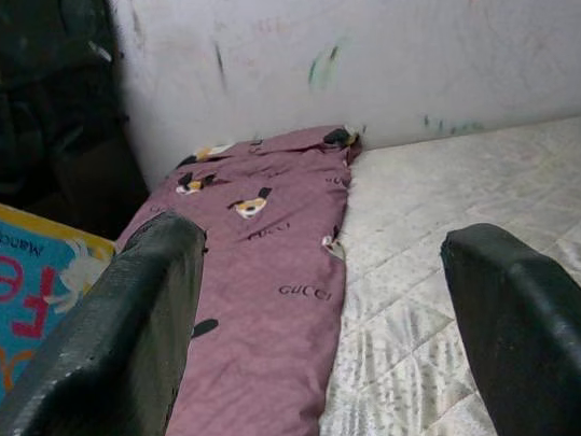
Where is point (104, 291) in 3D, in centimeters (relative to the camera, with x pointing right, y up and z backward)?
(-2.7, -1.1, -6.5)

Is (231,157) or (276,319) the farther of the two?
(231,157)

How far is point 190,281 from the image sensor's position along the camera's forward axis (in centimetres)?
8.9

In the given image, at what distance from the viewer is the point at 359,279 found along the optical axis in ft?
2.609

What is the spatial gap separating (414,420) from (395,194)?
2.032 ft

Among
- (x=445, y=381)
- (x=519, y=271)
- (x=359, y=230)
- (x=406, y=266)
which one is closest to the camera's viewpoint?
(x=519, y=271)

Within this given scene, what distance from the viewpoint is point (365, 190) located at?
111.3cm

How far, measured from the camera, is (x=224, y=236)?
1.013m

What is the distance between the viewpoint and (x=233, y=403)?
0.582 meters

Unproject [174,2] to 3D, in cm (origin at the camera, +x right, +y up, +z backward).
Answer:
(-34.0, 63.0, -128.4)

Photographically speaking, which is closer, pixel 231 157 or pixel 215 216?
pixel 215 216

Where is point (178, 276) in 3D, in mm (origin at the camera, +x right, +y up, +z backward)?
(-20, -10, -79)

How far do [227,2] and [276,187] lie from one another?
567 millimetres

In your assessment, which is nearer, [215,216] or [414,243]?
[414,243]

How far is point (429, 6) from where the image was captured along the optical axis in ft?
3.871

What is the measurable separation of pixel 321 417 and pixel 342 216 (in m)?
0.515

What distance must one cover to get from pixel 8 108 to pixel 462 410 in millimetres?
1185

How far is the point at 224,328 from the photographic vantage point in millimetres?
729

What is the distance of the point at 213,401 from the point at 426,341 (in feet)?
1.007

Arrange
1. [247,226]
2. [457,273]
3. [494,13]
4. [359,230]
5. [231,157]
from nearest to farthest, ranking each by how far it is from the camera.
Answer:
1. [457,273]
2. [359,230]
3. [247,226]
4. [494,13]
5. [231,157]

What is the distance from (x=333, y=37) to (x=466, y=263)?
128.3cm

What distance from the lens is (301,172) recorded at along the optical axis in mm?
1198

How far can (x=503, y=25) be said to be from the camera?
1.168 metres
